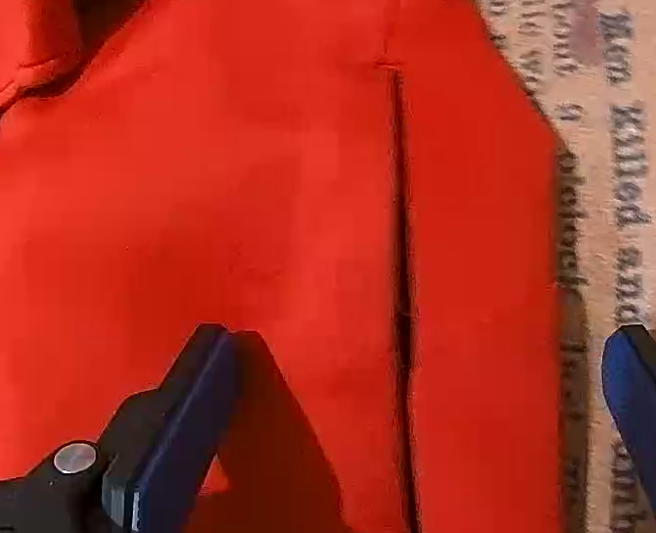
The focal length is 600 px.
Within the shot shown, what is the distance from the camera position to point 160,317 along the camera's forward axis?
0.131 metres

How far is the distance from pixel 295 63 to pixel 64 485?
106 mm

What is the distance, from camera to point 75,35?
6.83 inches

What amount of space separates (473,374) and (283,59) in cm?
8.6

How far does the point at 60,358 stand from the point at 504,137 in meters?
0.116

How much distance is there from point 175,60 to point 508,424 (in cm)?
12.2

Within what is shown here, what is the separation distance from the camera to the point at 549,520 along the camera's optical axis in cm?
10.0

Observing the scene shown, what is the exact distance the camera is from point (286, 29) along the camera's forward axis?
0.143 meters

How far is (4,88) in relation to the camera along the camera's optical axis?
20.4cm

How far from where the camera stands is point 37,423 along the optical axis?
0.434 ft

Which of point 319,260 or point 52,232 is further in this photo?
point 52,232

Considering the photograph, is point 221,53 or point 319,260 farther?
point 221,53

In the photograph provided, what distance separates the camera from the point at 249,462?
4.55 inches

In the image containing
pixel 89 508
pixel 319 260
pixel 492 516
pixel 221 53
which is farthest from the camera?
pixel 221 53

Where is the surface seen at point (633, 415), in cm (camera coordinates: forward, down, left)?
(8.9, 2.7, -5.0)

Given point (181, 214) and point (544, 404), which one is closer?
point (544, 404)

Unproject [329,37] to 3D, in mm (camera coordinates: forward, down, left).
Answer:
(138, -55, 0)

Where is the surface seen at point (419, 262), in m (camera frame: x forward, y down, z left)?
(0.118, -0.001, -0.018)

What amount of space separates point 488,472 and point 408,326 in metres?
0.032

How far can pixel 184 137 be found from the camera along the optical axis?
0.142 metres

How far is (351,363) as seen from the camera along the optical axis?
4.56 inches

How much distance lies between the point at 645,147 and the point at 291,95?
8.2 cm

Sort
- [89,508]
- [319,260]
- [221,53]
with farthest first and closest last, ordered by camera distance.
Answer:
1. [221,53]
2. [319,260]
3. [89,508]
